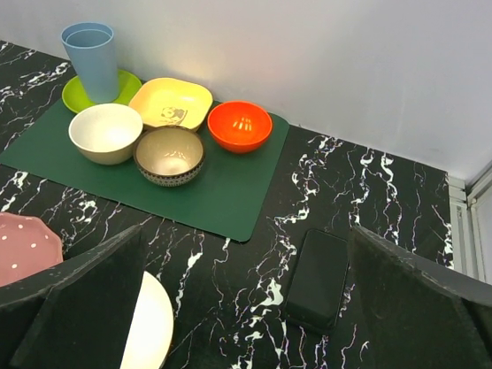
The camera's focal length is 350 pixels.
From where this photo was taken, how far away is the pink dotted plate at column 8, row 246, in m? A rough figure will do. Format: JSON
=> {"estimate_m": 0.48}
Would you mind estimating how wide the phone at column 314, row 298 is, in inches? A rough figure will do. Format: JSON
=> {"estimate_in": 3}
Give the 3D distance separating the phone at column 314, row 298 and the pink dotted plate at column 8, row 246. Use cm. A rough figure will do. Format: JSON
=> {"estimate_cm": 43}
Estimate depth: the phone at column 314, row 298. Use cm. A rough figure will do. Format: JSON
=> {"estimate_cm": 48}
